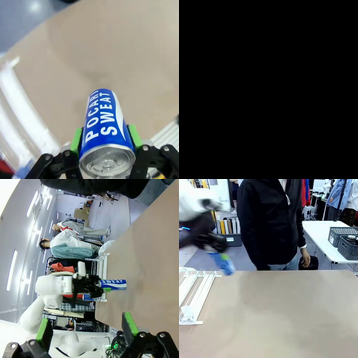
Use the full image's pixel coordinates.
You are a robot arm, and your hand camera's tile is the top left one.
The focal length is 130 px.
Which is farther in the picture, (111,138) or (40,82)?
(40,82)

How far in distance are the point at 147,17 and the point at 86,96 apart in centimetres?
39.1

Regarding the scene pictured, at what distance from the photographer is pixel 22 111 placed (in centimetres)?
44.6

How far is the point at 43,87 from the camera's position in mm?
451

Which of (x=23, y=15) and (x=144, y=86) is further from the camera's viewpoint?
(x=23, y=15)

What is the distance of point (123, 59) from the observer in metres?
0.45

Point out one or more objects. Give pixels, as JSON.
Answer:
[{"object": "blue can", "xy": [105, 117]}]

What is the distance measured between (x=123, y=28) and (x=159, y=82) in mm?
237

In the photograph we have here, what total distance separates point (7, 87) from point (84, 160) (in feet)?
1.55

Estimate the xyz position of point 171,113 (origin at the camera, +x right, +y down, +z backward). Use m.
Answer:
(0.307, 0.088, -0.439)

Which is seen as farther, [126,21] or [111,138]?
[126,21]

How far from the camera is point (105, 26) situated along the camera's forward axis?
45.2cm

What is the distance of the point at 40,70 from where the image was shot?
0.45m

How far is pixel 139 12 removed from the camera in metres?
0.45

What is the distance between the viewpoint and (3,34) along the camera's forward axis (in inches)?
47.22

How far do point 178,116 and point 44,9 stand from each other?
151.8cm

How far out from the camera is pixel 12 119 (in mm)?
449

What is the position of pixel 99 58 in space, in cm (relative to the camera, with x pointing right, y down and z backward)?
(3.4, -10.6, -45.0)
